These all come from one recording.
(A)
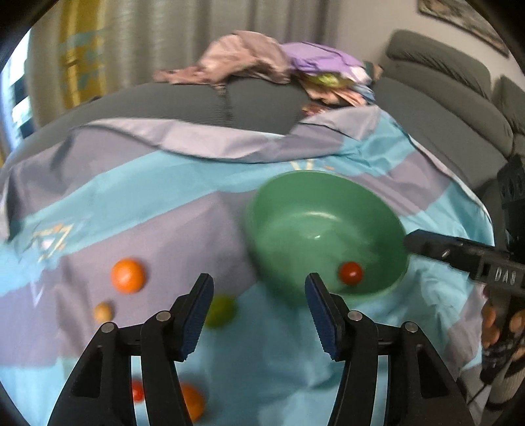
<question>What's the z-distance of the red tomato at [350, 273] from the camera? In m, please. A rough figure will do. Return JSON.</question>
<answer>{"result_m": 0.23}</answer>
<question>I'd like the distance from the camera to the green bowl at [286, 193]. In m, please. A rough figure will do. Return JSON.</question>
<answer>{"result_m": 0.29}</answer>
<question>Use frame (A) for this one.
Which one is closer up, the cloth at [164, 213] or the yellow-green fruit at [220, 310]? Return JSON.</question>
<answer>{"result": "yellow-green fruit"}</answer>
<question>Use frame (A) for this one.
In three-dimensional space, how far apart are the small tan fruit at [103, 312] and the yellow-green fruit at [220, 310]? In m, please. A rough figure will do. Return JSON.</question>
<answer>{"result_m": 0.15}</answer>
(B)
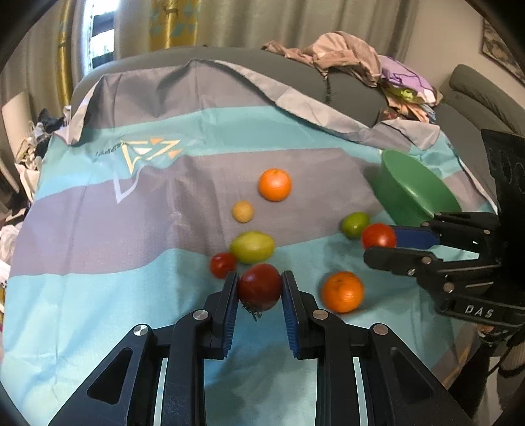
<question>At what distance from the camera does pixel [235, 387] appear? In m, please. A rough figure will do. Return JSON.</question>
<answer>{"result_m": 0.11}</answer>
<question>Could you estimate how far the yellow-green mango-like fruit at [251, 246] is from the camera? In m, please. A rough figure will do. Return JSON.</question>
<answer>{"result_m": 0.20}</answer>
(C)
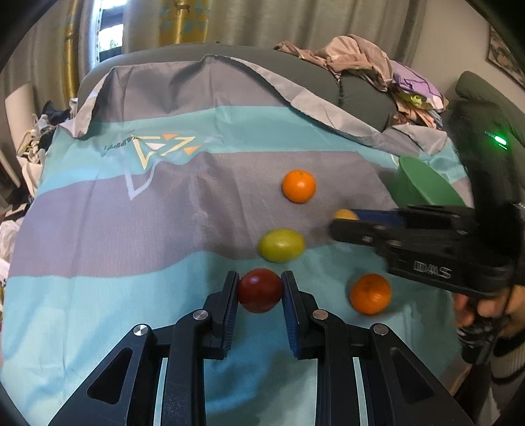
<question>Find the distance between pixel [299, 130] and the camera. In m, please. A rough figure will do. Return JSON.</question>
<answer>{"result_m": 0.44}</answer>
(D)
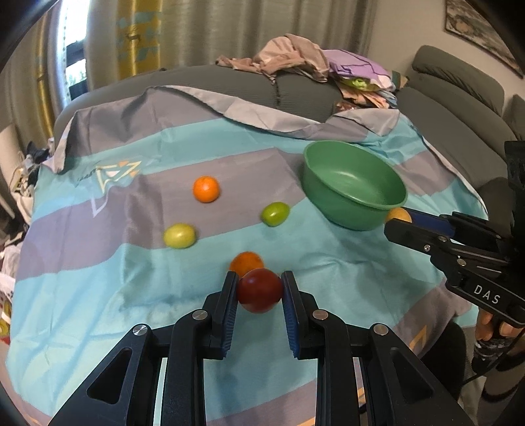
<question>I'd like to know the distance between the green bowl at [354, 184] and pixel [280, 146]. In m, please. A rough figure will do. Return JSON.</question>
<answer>{"result_m": 0.21}</answer>
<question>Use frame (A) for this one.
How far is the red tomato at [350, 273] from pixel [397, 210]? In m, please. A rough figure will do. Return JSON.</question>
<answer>{"result_m": 0.26}</answer>
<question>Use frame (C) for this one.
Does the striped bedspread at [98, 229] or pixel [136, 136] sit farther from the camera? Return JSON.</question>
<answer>{"result": "pixel [136, 136]"}</answer>
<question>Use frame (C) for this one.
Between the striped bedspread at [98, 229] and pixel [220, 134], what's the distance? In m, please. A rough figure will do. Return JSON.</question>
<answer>{"result_m": 0.28}</answer>
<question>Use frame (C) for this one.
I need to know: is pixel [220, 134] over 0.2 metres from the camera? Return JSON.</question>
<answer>{"result": true}</answer>
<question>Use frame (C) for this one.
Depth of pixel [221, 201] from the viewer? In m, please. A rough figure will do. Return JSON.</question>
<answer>{"result_m": 0.23}</answer>
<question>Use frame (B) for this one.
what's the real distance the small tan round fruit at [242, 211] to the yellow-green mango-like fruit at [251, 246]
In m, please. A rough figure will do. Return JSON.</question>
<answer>{"result_m": 0.06}</answer>
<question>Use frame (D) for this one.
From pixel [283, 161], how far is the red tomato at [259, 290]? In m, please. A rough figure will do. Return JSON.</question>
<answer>{"result_m": 0.33}</answer>
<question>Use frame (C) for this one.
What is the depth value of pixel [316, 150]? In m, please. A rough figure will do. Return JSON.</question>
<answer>{"result_m": 0.32}</answer>
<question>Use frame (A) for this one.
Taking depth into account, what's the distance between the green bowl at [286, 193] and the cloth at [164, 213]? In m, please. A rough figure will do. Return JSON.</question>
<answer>{"result_m": 0.18}</answer>
